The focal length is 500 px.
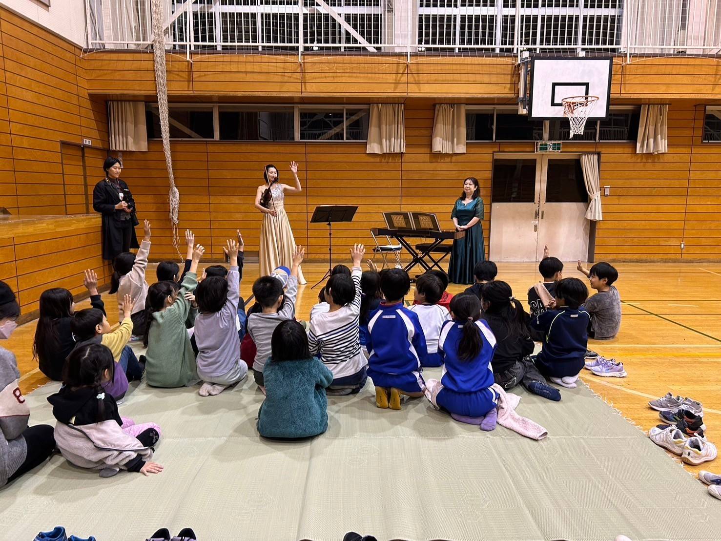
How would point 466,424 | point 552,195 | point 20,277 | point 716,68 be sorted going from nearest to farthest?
point 466,424
point 20,277
point 716,68
point 552,195

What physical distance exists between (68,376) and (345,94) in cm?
646

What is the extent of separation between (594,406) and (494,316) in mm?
822

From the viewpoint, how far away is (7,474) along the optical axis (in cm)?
220

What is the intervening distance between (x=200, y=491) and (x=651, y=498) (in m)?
1.99

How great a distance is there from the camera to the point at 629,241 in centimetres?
916

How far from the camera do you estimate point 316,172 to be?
29.2 ft

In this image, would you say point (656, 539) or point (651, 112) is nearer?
point (656, 539)

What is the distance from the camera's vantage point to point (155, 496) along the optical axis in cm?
218

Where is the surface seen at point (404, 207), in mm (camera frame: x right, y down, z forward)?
(798, -1148, 9000)

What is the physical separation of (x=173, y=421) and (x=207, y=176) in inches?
262

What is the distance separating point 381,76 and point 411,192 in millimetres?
2131

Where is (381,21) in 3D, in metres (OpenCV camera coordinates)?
(0.35, -4.10, 8.18)

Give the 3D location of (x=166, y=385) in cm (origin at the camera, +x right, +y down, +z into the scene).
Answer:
(-133, 79, 338)

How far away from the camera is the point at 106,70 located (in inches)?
297

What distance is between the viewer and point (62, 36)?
687 cm

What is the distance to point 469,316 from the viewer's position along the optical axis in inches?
110

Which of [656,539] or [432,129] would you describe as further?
[432,129]

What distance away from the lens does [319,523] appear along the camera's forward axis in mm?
2018

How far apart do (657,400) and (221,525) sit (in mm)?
2705

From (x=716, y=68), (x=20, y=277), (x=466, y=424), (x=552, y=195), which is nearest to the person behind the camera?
(x=466, y=424)

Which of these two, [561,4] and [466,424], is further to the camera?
[561,4]

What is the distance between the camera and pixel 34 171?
251 inches
